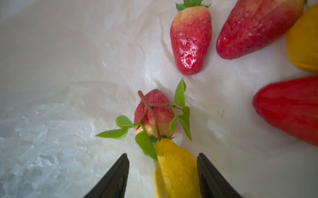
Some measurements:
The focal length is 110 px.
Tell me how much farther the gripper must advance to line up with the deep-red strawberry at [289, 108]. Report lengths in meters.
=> About 0.016 m.
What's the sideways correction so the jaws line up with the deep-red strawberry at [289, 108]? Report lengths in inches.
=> For the deep-red strawberry at [289, 108]: 4.2 in right.
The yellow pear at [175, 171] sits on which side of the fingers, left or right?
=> From what I can see, right.
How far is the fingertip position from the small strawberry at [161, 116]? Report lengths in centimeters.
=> 4.4 cm in a straight line.
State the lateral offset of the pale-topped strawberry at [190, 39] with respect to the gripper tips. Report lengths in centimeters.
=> Probably 3.4 cm right.
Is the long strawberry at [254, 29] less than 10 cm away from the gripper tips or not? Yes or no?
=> No
